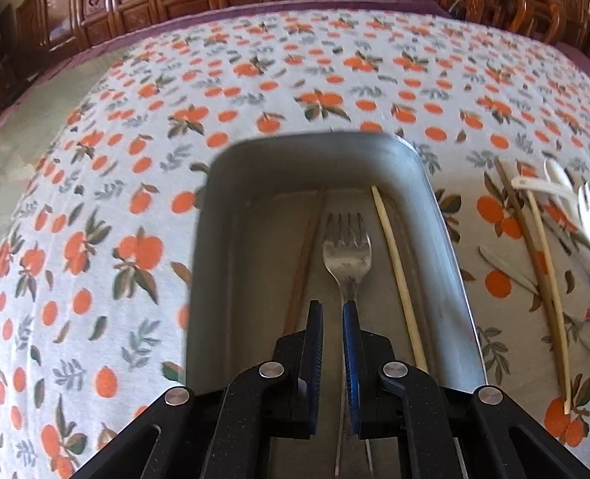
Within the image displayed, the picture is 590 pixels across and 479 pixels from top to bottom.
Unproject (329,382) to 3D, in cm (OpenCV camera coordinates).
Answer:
(1.7, 7.7, 15.1)

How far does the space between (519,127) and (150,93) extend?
45.5cm

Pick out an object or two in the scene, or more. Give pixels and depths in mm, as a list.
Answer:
- grey metal tray (314, 145): 183 mm
- dark chopstick (304, 264): 189 mm
- metal fork (347, 254): 170 mm
- pale chopstick (399, 274): 175 mm

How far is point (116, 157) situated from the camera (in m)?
0.27

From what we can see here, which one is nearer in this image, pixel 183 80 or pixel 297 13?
pixel 183 80

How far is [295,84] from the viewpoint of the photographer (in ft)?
1.02

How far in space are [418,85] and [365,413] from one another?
1.129ft

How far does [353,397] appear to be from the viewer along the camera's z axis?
0.241ft

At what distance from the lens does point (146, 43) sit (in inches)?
18.89

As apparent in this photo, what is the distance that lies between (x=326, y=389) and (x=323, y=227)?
0.337 feet

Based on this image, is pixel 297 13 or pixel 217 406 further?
pixel 297 13

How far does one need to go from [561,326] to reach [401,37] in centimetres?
45.3

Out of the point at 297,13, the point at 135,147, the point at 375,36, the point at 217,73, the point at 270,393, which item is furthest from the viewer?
the point at 297,13

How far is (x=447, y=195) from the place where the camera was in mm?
211

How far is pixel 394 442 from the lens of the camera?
129 millimetres

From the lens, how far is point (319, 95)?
0.29m

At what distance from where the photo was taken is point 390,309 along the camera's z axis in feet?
0.55

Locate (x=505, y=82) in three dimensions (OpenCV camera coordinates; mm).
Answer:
(286, -222, 311)
